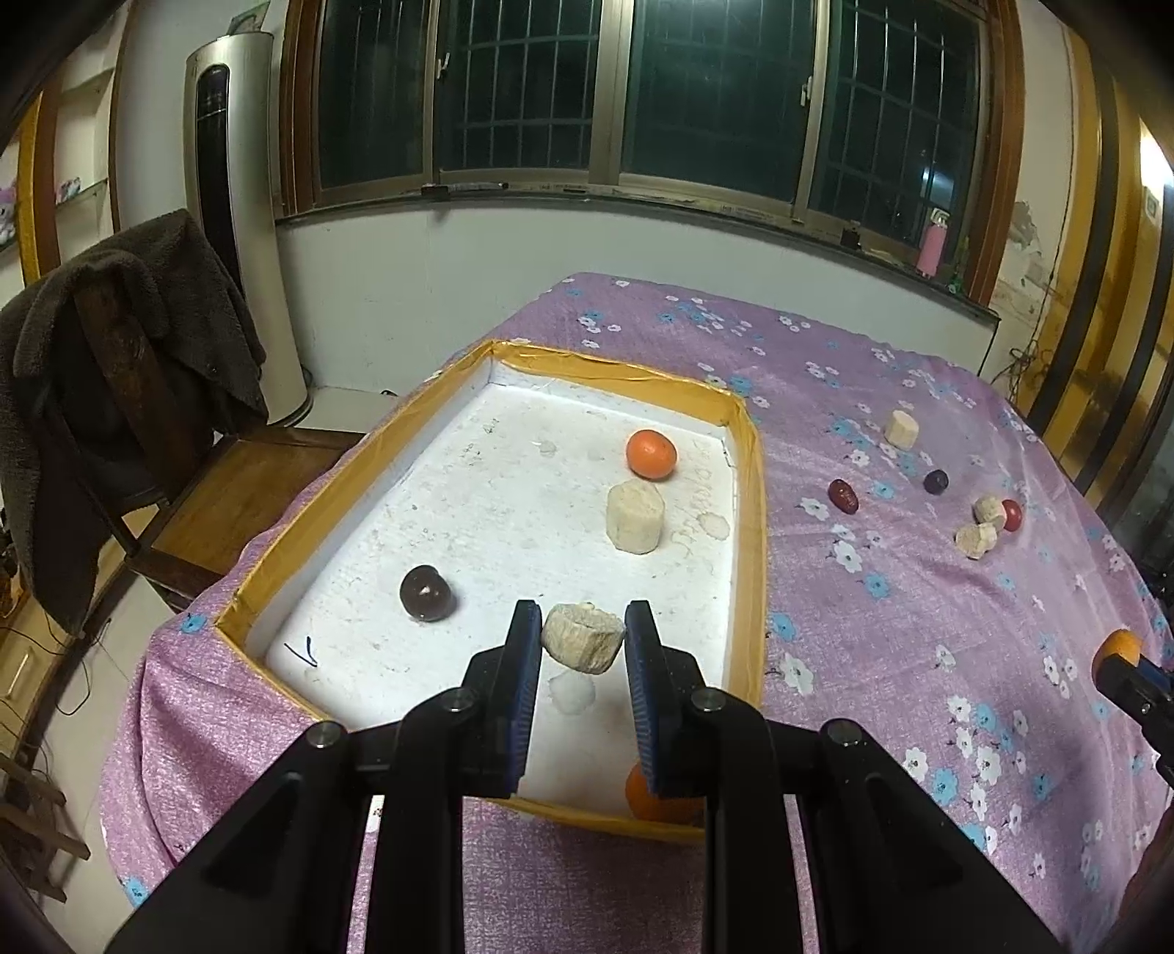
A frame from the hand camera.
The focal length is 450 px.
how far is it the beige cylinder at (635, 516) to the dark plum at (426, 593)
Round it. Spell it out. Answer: Four inches
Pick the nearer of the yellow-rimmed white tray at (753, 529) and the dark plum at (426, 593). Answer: The dark plum
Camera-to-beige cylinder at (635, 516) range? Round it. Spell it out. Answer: Nine inches
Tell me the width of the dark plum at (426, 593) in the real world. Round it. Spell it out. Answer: One inch
